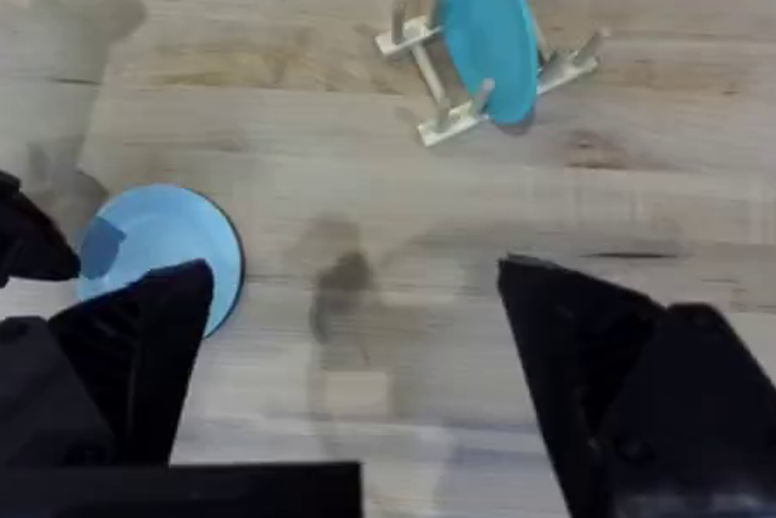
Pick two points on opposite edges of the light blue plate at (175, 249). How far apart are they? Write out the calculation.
Physical size ≈ 11.3 cm
Edges: (86, 230), (242, 276)
Apparent size = sqrt((242 - 86)^2 + (276 - 230)^2) = 163 px
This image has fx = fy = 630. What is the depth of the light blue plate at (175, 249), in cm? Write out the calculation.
Distance = focal length * physical size / apparent size = 630 * 11.3 / 163 = 43.7 cm
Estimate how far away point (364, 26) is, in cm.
44.4
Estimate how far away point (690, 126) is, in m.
0.43
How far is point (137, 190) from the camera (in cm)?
43.8
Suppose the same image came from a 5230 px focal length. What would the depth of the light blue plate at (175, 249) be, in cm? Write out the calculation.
Distance = focal length * physical size / apparent size = 5230 * 11.3 / 163 = 362.6 cm
